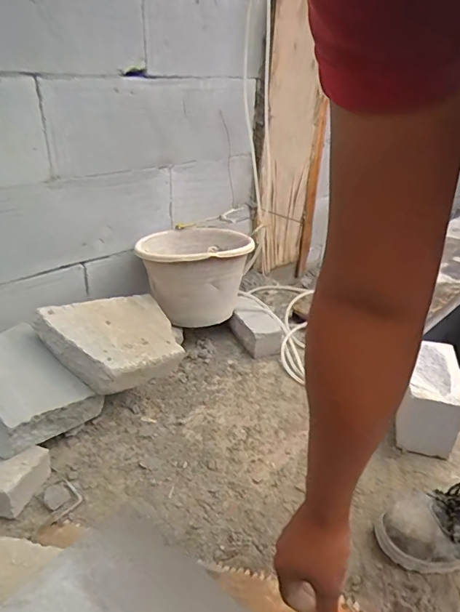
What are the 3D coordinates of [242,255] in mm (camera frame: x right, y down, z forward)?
(29, -121, 1009)

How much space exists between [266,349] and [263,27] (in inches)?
33.36

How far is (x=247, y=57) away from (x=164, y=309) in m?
0.71

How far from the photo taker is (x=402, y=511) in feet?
2.19

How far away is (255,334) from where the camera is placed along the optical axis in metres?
1.07

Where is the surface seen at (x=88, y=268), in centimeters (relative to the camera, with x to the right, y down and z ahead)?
(-36.2, -9.6, 108.0)

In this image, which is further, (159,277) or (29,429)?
(159,277)

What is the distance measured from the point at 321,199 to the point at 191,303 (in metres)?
0.89

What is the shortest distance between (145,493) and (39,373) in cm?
29.1

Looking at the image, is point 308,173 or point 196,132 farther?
point 308,173

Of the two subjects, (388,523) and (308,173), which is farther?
(308,173)

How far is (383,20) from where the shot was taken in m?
0.21

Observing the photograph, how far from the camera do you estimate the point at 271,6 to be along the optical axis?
110.7cm

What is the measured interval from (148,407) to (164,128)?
0.69m

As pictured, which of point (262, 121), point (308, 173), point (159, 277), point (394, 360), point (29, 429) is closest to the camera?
point (394, 360)

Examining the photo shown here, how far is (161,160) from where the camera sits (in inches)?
43.05

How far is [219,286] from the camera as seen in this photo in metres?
1.03

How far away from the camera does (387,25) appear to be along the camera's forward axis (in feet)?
0.68

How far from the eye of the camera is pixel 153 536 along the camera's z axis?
0.25m

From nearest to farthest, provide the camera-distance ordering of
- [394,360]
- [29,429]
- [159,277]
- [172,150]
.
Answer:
1. [394,360]
2. [29,429]
3. [159,277]
4. [172,150]

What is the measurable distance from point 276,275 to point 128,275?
65.6 centimetres

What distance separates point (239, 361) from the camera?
1098mm

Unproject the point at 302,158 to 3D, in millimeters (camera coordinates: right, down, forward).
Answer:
(251, -511, 1466)
